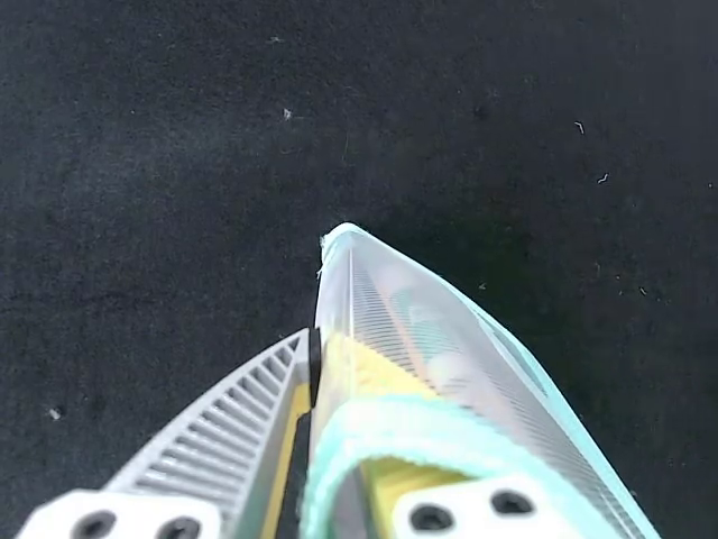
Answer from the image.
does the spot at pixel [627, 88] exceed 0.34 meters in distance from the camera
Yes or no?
No.
